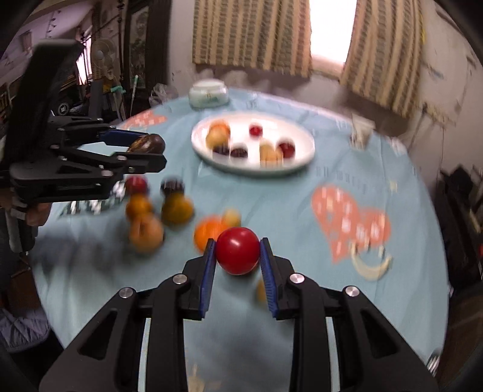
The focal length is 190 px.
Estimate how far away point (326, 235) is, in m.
0.233
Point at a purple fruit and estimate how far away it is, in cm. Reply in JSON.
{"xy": [148, 144], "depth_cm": 15.7}
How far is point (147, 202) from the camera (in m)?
0.229
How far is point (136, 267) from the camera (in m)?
0.184
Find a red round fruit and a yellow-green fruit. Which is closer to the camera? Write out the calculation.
Red round fruit: pixel (238, 254), depth ≈ 10.6 cm
Yellow-green fruit: pixel (177, 210), depth ≈ 21.9 cm
Depths: 10.6 < 21.9
Closer to the camera: red round fruit
